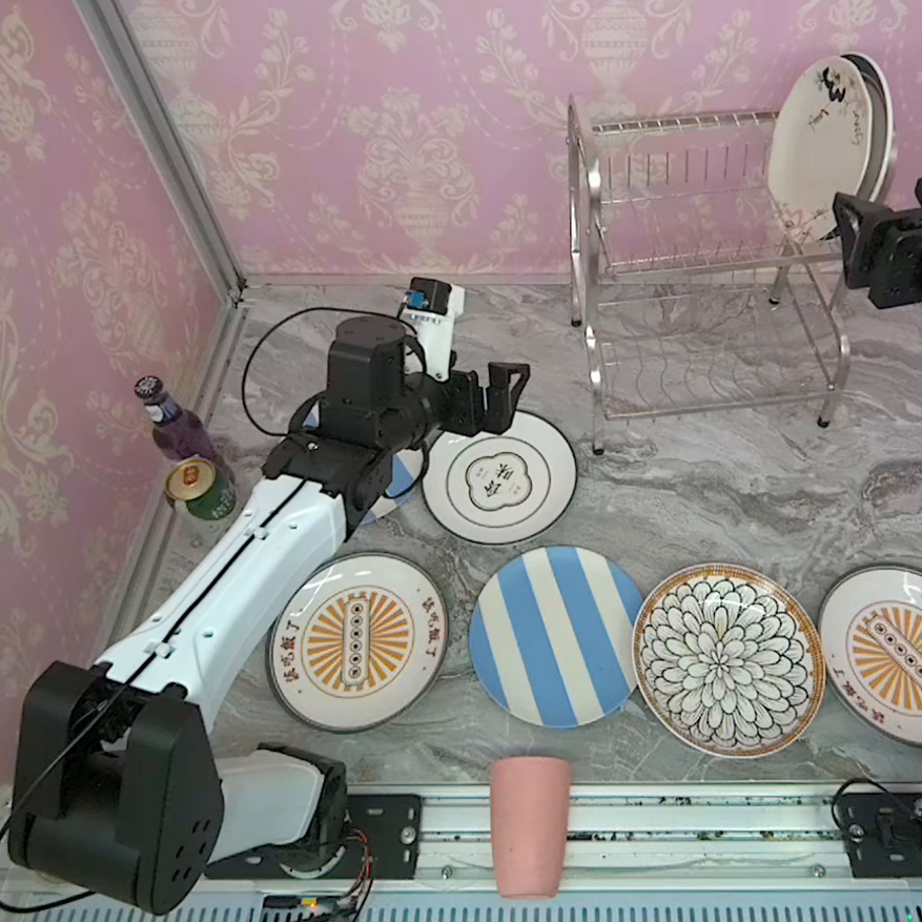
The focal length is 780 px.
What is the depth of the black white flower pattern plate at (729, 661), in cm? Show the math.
Physical size ~ 20.5 cm
Endpoints: (633, 661), (825, 661)
Size in pixels = 825 - 633 = 192 px
Depth = focal length * physical size / size in pixels = 780 * 20.5 / 192 = 83.3 cm
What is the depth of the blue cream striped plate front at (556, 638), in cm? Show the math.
Physical size ~ 19.7 cm
Endpoints: (556, 547), (556, 728)
Size in pixels = 728 - 547 = 181 px
Depth = focal length * physical size / size in pixels = 780 * 19.7 / 181 = 84.9 cm
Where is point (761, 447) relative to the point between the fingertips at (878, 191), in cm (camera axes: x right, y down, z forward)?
1.1, 25.4, 41.3
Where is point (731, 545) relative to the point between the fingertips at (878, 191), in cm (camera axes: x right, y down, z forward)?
-4.9, 36.3, 32.3
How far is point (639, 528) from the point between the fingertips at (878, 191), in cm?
50.9
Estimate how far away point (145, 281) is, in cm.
104.3
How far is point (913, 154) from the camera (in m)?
1.094
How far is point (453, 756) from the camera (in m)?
0.805
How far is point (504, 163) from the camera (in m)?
1.097
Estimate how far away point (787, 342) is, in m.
1.127
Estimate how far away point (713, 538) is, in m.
0.961
